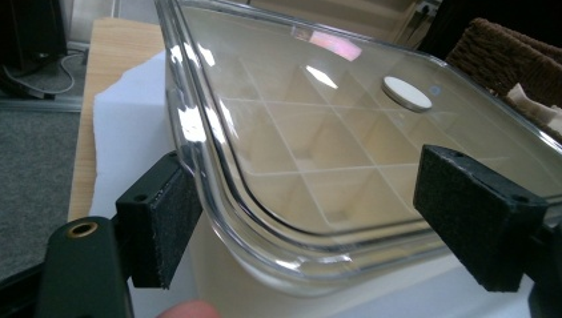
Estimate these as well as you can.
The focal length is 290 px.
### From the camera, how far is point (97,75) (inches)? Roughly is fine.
10

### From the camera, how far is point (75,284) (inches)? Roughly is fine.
2

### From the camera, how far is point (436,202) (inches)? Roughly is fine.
3

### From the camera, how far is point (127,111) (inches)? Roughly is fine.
9

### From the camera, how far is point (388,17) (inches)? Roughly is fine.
67

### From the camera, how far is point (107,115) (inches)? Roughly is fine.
8

